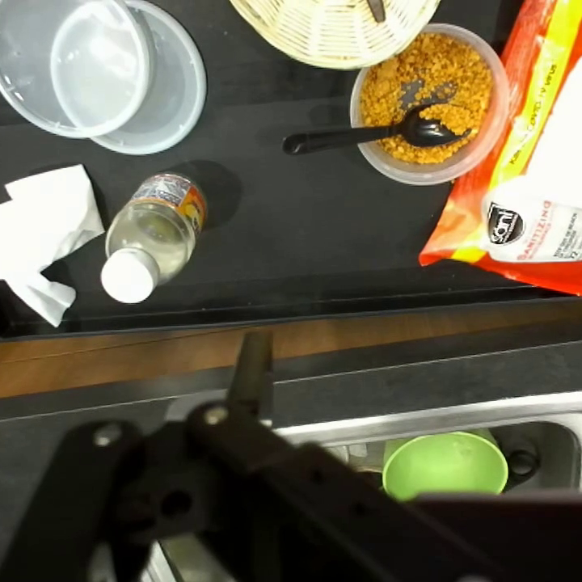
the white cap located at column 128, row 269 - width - 35 mm
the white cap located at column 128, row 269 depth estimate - 386 mm
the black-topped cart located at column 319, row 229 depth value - 531 mm
